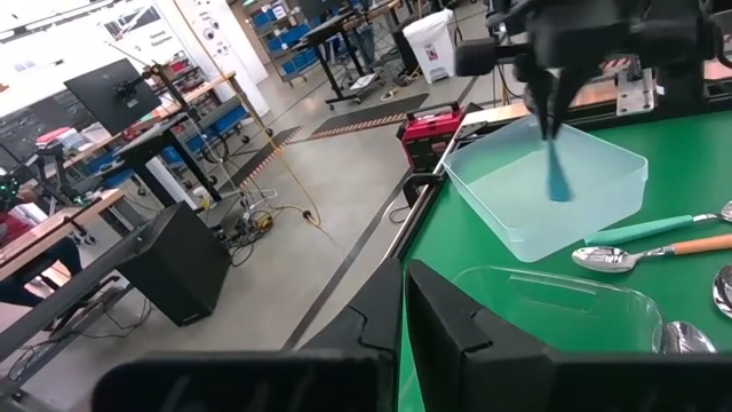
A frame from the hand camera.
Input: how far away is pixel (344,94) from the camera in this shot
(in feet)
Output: Approximately 15.8 ft
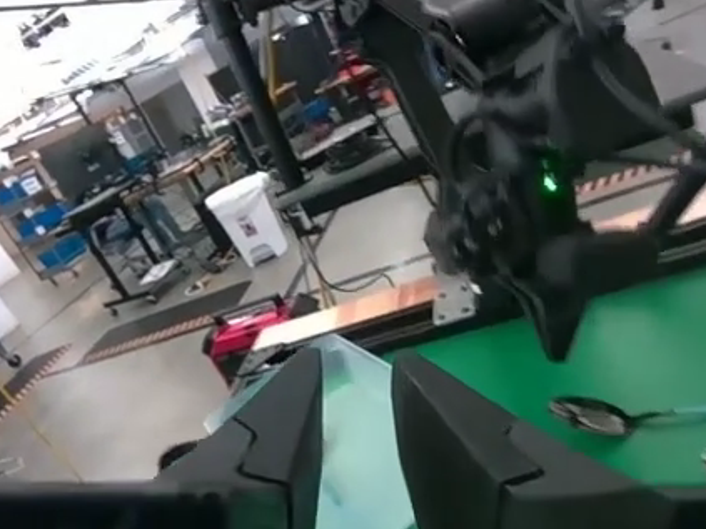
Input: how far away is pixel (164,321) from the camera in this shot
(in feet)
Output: Approximately 12.8 ft
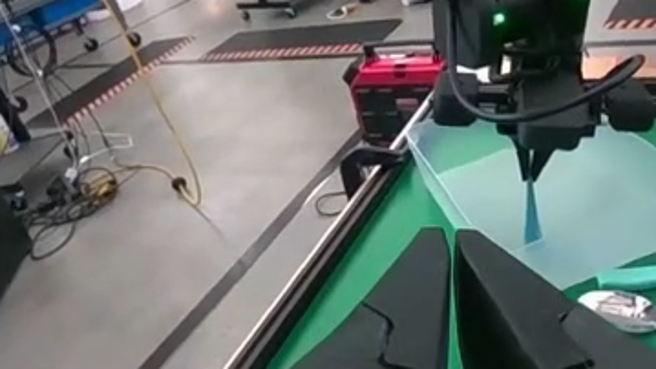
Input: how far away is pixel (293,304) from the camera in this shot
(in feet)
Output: Approximately 1.8 ft
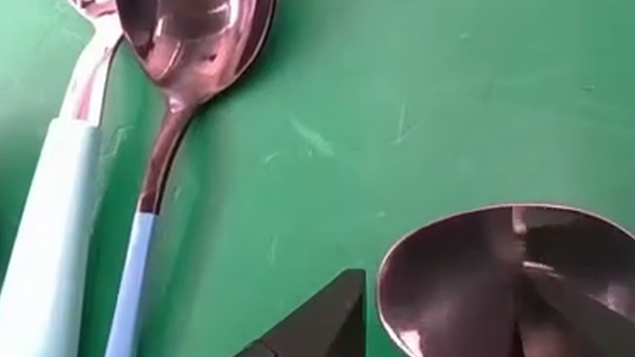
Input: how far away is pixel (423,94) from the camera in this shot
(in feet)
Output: Approximately 0.4 ft
